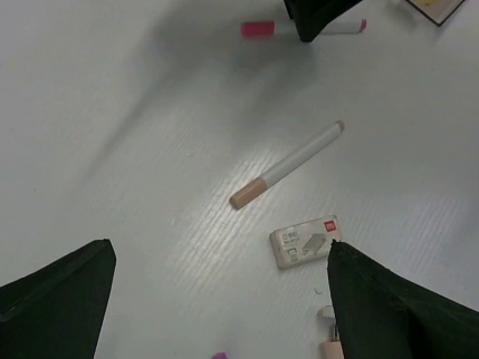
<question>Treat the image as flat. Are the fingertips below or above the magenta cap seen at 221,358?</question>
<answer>Above.</answer>
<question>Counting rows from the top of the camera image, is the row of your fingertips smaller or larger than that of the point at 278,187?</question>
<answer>Larger.</answer>
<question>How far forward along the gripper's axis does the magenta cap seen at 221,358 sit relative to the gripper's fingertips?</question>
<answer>1.4 inches.</answer>
